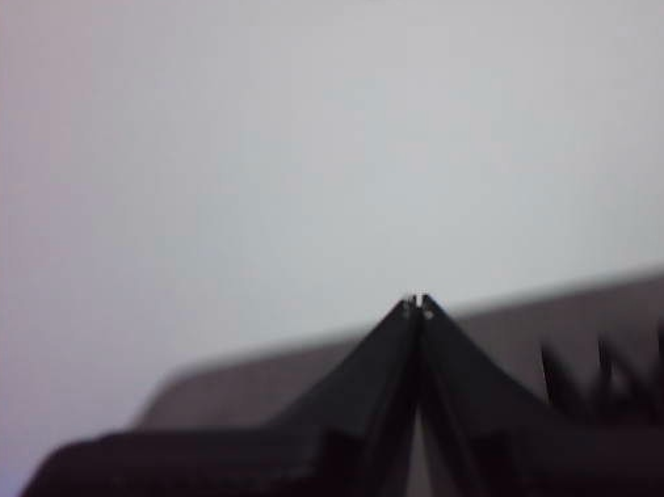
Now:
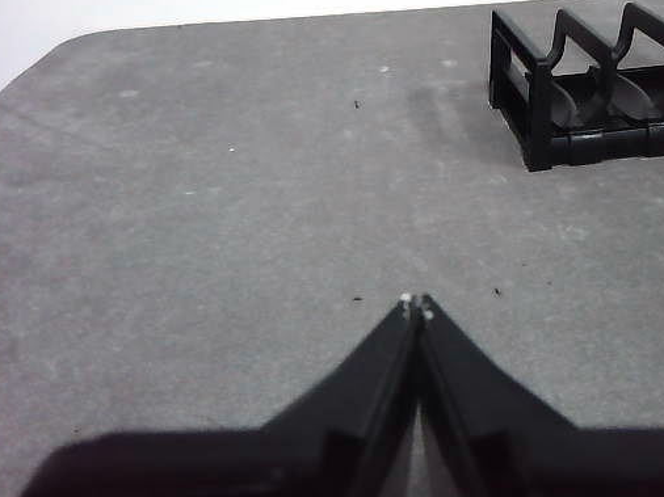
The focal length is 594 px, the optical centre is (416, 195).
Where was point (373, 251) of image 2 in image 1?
out of view
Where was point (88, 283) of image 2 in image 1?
out of view
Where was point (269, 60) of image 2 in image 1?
hidden
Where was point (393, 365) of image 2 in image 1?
on the gripper
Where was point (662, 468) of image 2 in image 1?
on the gripper
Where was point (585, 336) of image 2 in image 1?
out of view
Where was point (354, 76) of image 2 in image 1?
hidden
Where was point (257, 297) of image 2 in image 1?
out of view
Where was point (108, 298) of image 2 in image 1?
out of view
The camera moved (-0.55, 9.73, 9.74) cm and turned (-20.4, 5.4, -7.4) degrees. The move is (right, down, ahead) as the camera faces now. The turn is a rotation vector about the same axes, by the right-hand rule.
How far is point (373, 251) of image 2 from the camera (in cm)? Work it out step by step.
In image 1: out of view, so can't triangulate
Depth ~ 33.8 cm
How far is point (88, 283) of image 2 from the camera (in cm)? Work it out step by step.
In image 1: out of view, so can't triangulate
Depth ~ 32.3 cm
